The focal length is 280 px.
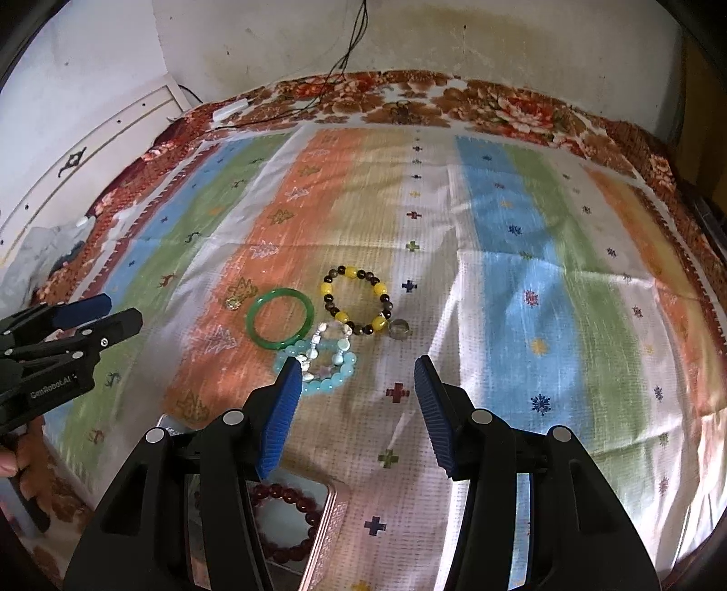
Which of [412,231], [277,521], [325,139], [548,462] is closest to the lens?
[548,462]

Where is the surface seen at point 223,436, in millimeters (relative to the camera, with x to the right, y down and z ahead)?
(-40, 40, 66)

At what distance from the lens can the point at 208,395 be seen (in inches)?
9.06

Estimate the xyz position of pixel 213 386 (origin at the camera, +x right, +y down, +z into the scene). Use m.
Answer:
(-0.146, 0.086, 0.235)

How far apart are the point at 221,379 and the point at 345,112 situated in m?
0.709

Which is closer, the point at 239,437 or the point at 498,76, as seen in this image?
the point at 239,437

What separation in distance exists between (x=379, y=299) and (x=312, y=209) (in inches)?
7.42

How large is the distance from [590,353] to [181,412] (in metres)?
0.425

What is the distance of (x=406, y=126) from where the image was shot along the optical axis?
56.7 cm

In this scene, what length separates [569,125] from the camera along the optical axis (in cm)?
52.4

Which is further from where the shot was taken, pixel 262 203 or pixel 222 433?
pixel 262 203

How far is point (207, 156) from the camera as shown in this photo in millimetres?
586

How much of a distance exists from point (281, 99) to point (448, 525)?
107.9 centimetres

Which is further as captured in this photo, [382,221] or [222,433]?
[382,221]

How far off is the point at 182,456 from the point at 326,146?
58.0 cm

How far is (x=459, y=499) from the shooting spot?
0.160m

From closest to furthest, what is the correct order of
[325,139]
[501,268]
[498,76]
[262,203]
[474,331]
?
[474,331] < [501,268] < [262,203] < [325,139] < [498,76]

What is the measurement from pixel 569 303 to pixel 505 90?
2.481 ft

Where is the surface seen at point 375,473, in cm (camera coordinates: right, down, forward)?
(1.0, 13.3, 18.3)

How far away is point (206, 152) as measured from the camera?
1.979ft

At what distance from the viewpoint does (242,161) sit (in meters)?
0.527

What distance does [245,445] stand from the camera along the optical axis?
6.8 centimetres

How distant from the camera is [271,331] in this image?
274 millimetres
